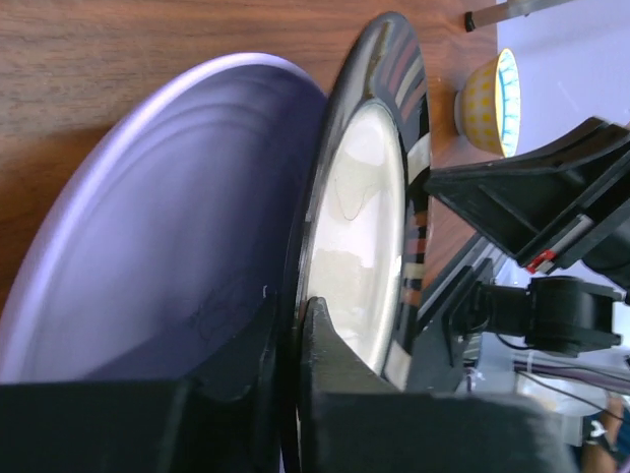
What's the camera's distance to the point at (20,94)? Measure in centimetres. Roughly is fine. It's 13 centimetres away.
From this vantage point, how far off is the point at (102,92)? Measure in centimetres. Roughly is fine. 15 centimetres.
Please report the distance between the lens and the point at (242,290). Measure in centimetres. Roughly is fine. It's about 17 centimetres away.
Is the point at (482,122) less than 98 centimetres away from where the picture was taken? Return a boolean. true
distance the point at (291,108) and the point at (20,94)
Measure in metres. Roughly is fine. About 0.09 metres.
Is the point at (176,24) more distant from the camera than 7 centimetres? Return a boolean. true
